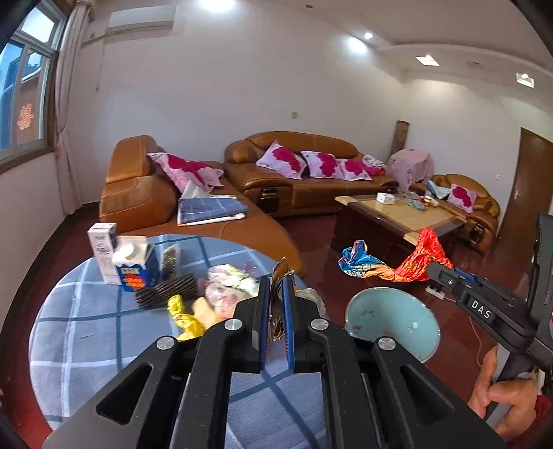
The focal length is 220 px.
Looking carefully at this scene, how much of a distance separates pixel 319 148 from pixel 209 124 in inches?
56.04

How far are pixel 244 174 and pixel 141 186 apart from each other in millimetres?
1094

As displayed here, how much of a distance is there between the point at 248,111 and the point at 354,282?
2286 mm

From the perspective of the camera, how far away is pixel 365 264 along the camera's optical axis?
0.822ft

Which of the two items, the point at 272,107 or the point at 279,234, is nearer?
the point at 279,234

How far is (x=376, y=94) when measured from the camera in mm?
3278

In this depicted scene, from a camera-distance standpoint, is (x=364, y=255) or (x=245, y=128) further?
(x=245, y=128)

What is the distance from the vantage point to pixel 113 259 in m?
0.324

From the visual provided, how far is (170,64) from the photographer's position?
177.3 cm

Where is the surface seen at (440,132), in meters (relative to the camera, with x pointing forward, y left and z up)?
(2.996, -3.117, 1.765)

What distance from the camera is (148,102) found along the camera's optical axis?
185.4cm

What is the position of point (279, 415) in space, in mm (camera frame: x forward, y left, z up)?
(191, -5, -233)

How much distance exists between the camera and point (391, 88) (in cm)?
339.0

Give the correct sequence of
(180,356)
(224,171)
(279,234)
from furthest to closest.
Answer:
(224,171) > (279,234) > (180,356)

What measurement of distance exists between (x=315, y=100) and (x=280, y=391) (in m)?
3.348

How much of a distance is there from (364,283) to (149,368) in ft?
5.108

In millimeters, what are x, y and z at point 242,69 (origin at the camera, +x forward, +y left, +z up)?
(2200, 416, 1926)

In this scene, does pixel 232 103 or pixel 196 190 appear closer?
pixel 196 190

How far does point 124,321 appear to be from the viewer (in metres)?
0.289

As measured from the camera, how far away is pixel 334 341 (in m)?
0.066

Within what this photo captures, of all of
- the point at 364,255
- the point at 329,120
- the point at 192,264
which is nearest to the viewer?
the point at 364,255

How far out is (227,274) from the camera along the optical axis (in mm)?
357

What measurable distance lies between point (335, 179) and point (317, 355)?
2552 mm
